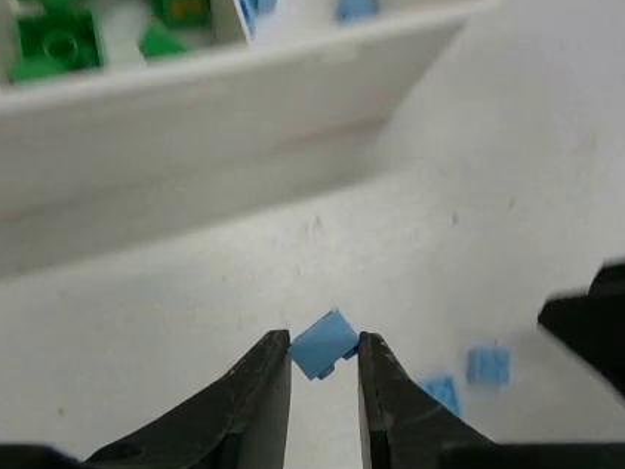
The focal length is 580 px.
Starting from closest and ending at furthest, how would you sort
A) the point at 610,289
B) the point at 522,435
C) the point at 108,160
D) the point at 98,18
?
the point at 610,289
the point at 108,160
the point at 522,435
the point at 98,18

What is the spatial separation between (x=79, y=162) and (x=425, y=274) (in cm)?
15.5

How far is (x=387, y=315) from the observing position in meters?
0.264

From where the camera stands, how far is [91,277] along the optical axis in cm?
25.4

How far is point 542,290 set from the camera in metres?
0.277

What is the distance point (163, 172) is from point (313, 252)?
74 millimetres

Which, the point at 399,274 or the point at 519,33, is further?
the point at 519,33

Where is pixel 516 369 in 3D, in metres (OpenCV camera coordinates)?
(0.097, 0.064, 0.264)

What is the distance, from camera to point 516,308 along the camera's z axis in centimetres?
27.3

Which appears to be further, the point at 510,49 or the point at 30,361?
the point at 510,49

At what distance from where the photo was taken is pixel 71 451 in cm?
23.3

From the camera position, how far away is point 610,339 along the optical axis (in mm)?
169

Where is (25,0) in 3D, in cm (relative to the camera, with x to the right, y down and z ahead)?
(-11.6, -9.5, 25.2)

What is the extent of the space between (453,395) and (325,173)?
12.0cm

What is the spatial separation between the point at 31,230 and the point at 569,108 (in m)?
0.273

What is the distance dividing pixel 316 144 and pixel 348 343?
0.528 ft

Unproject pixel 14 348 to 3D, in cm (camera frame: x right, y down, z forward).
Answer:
(-12.2, 4.7, 24.2)

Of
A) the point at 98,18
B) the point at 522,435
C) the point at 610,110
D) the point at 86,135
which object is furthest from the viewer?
the point at 610,110

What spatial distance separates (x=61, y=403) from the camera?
23.8cm

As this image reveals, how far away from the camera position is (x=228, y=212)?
0.884 feet

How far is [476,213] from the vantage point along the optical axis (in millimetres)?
285

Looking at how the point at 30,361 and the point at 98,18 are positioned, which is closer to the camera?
the point at 30,361
